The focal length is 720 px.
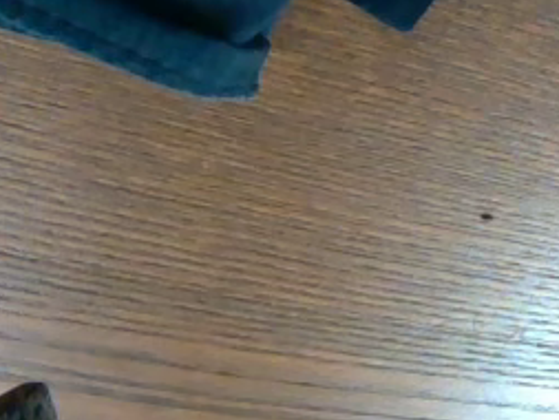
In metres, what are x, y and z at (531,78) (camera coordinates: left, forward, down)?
(-0.054, 0.147, -0.028)

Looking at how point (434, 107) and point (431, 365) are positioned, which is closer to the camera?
point (434, 107)

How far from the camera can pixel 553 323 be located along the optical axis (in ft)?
0.57

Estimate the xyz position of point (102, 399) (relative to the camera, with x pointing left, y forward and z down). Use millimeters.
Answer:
(41, 185, 45)

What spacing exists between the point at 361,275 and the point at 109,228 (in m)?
0.06

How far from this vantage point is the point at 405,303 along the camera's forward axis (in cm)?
17.3

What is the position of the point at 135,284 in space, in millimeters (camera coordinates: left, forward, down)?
(31, 170, 16)

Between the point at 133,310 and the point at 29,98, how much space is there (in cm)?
5.2

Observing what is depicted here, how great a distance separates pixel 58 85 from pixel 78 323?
0.06 metres

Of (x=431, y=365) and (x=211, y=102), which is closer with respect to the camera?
(x=211, y=102)

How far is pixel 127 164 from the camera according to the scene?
0.16m

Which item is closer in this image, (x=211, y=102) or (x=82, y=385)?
(x=211, y=102)

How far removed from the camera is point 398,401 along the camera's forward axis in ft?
0.61

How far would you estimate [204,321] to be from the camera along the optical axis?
175 millimetres

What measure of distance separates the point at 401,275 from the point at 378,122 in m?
0.04

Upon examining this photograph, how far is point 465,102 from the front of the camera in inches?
5.89

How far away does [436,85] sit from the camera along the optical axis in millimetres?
148

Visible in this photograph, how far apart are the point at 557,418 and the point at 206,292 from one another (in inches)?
3.98

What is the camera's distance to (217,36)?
0.12m

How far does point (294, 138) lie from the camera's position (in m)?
0.15
